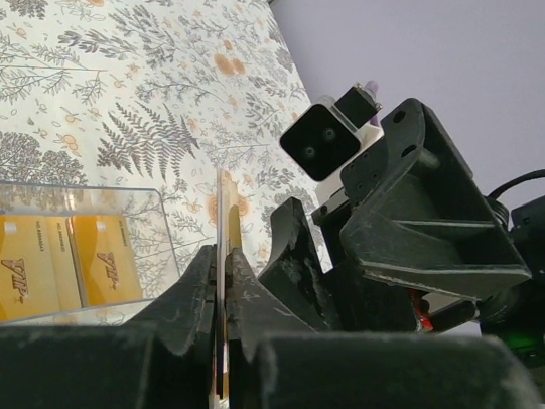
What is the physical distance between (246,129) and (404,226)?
1.606 ft

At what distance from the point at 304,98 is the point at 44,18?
517 mm

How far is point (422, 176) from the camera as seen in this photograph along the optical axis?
0.197 metres

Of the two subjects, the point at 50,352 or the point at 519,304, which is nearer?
the point at 50,352

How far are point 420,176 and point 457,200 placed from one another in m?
0.018

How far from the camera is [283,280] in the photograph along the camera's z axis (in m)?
0.208

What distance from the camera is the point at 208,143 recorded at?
55.2 cm

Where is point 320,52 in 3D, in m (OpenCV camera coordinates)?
(0.095, -0.304, 0.879)

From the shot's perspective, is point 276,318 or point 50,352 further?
point 276,318

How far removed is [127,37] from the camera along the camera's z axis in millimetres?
511

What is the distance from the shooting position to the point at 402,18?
785 mm

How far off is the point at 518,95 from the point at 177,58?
1.701 feet

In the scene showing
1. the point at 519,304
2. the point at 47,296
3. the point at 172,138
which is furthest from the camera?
the point at 172,138

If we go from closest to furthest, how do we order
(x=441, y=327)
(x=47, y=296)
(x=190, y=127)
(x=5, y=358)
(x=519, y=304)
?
(x=5, y=358), (x=441, y=327), (x=519, y=304), (x=47, y=296), (x=190, y=127)

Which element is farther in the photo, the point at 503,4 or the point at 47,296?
the point at 503,4

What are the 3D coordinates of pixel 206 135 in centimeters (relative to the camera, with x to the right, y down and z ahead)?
(-8.7, -9.0, 55.6)

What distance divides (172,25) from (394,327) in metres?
0.534

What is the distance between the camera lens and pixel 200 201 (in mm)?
500

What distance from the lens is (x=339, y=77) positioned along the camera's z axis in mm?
859

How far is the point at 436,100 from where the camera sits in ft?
2.510

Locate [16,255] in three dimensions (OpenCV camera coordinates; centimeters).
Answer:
(-18.8, 3.7, 29.9)

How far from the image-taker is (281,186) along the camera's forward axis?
2.134ft

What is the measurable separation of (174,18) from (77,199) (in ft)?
1.167
